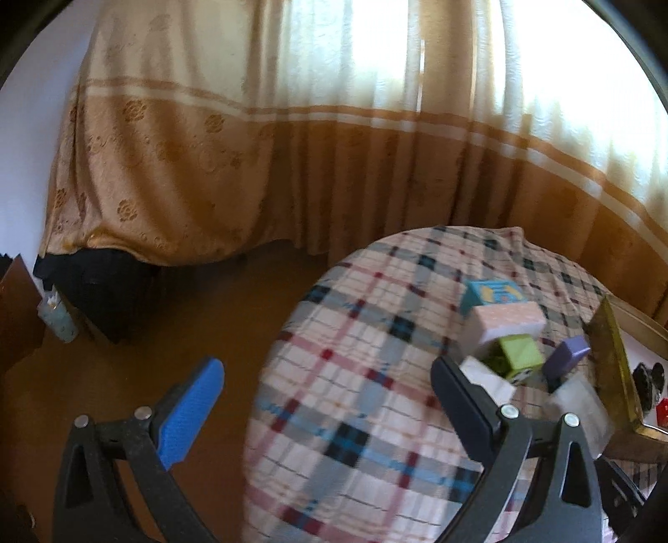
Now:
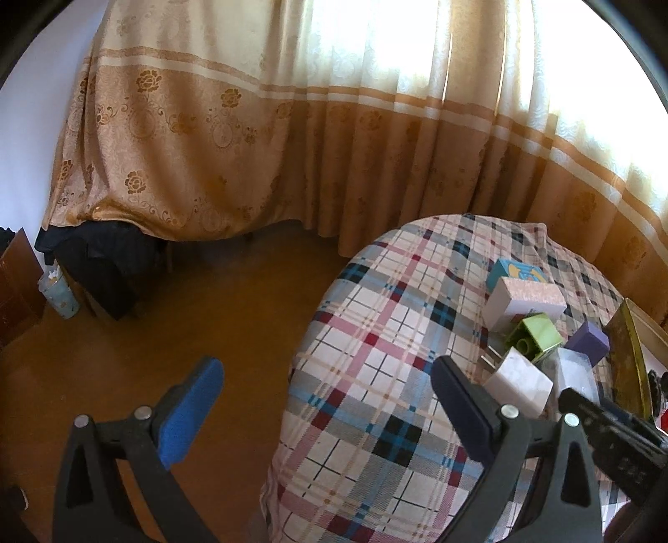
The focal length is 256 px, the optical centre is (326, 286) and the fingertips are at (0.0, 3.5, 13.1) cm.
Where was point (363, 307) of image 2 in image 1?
[322, 325]
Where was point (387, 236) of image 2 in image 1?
[353, 256]
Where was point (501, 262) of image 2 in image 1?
[473, 285]
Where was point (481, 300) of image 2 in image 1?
[445, 311]
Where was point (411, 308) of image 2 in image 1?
[369, 324]
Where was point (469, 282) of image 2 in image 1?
[433, 293]
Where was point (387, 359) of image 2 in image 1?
[340, 371]
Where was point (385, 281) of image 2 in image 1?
[346, 300]
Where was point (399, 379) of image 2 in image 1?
[350, 389]
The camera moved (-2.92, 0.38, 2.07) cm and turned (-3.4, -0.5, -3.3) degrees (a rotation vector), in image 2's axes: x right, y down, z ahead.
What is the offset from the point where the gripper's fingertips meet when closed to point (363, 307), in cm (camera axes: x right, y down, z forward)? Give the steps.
Match in image 1: (322, 325)
Lens distortion: small
With the camera's turn undone = (322, 325) rotated by (3.4, 0.5, 3.3) degrees = (322, 309)
Disparity in x = 322 - 363 = -41 px
Pixels from centre = 322 - 326 = -4 px
Depth = (focal length · move right - pixels from centre · move ahead) / disparity = (256 · (-2.92) - (-4) · 2.07) / (-41) = (-747.52 - (-8.28)) / (-41) = -739.24 / (-41) = 18.0 cm
Right of the camera = (x - centre x) · depth / focal length = (363 - 326) · 18.0 / 256 = 2.6 cm
Down from the camera = (y - centre y) · depth / focal length = (307 - 286) · 18.0 / 256 = 1.5 cm
Offset = (right, down, depth) - fingertips = (2.6, 1.5, 18.0) - (0.0, 3.5, 13.1) = (2.6, -2.0, 4.9) cm
Between the fingers? no
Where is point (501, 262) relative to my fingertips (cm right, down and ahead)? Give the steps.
Match in image 1: (473, 285)
Lens distortion: too large to triangulate
Depth ≈ 20.1 cm
Right of the camera ≈ 16.6 cm
Down from the camera ≈ -2.3 cm
Offset = (right, down, depth) - fingertips = (16.6, -2.3, 20.1) - (0.0, 3.5, 13.1) = (16.6, -5.8, 7.0) cm
Between the fingers? no
